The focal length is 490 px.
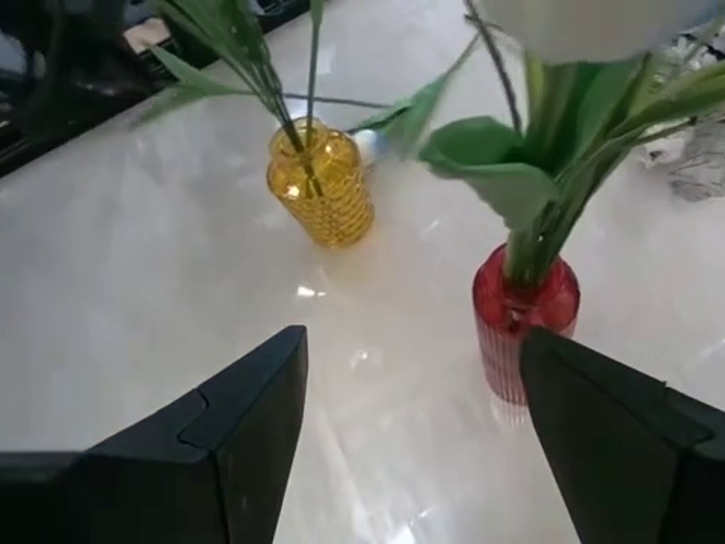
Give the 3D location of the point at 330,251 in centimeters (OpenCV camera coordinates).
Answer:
(-2.7, -1.8, 42.5)

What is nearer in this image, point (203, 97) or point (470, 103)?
point (470, 103)

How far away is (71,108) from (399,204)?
0.290m

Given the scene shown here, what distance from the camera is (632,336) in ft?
1.057

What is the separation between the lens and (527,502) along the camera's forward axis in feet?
0.957

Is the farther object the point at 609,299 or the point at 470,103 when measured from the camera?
the point at 470,103

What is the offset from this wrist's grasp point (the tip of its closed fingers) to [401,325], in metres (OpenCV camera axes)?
(0.015, 0.023, 0.264)

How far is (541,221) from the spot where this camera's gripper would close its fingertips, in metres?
0.080

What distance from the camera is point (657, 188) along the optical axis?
0.370 meters

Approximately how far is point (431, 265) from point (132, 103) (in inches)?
17.95

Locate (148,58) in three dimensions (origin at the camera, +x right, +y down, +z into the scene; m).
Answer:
(-0.267, -0.268, 0.616)

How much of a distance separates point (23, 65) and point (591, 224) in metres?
0.455

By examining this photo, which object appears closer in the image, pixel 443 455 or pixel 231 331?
pixel 443 455

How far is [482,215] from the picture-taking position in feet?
1.316

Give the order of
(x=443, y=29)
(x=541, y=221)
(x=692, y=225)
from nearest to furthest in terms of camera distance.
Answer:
(x=541, y=221), (x=692, y=225), (x=443, y=29)

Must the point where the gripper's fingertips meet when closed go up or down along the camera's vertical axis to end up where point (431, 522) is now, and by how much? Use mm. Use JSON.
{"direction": "down", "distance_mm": 137}

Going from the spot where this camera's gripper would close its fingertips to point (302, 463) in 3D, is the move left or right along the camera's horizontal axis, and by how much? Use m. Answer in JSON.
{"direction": "left", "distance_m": 0.056}

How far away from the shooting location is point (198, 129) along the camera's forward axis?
557mm

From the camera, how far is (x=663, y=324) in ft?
1.051

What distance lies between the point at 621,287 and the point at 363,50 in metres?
0.383

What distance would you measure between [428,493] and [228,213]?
0.311 meters

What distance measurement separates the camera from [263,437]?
2.93 inches

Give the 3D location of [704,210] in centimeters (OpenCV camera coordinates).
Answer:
(25.6, -4.6, 35.1)

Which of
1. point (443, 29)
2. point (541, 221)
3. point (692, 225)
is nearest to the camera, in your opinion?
point (541, 221)

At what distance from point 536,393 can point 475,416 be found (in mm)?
244

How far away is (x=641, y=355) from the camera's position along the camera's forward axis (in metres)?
0.315

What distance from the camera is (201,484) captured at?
5.3 centimetres
